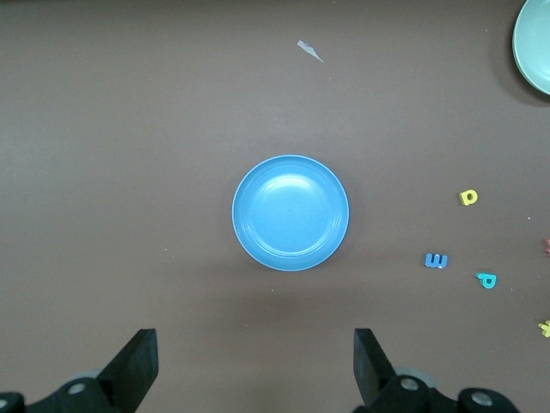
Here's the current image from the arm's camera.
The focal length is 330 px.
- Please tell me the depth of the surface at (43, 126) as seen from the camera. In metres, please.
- 0.596 m
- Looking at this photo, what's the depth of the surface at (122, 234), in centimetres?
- 60.6 cm
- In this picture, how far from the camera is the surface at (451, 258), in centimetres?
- 58.3 cm
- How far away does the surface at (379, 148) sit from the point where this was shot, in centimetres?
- 57.4 cm
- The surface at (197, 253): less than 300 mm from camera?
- no
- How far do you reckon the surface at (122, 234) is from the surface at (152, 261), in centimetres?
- 7.3 cm
